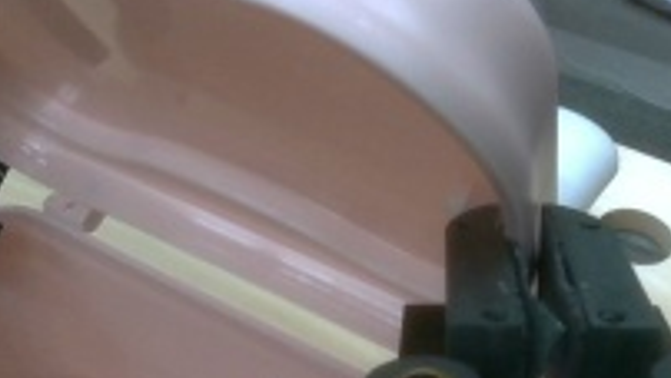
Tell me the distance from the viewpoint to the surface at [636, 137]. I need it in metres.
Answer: 1.556
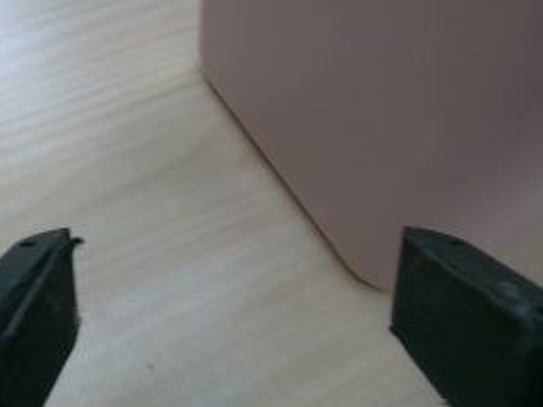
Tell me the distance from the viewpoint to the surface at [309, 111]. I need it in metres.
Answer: 0.160
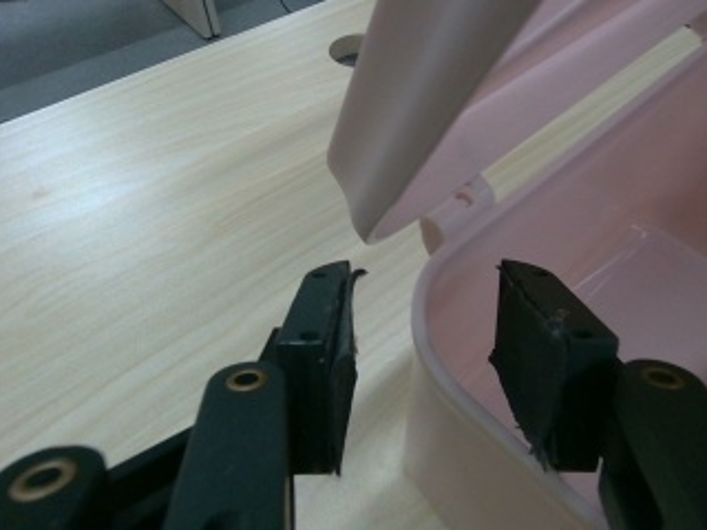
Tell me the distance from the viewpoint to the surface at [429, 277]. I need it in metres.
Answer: 0.101
